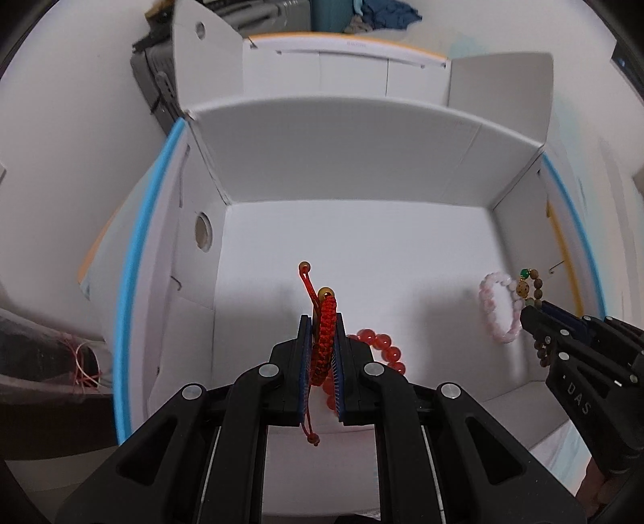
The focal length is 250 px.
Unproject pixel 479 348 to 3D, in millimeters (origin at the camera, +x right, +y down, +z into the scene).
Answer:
(156, 81, 196)

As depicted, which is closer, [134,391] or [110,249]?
[134,391]

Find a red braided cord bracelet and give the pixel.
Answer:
[324, 327]

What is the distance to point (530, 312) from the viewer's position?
12.8 centimetres

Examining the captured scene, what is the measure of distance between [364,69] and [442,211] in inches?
10.01

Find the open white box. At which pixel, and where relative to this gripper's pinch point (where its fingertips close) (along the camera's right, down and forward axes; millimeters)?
(362, 161), offset (37, -124, 71)

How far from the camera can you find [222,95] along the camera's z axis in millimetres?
210

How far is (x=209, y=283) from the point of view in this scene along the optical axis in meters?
0.199

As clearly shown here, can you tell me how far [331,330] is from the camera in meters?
0.103

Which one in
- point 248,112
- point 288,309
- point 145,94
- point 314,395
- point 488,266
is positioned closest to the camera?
point 248,112

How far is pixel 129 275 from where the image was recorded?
94 mm

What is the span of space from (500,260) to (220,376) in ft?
1.028

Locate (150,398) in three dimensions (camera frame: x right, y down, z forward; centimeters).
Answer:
(-9.1, 7.2, 9.5)

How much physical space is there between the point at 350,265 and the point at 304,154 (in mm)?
106

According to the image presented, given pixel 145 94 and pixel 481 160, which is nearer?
pixel 481 160

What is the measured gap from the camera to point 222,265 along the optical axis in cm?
22.1

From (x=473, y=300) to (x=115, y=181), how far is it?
0.829m

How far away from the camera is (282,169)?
20.7 cm

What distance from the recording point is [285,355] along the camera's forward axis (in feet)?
0.284
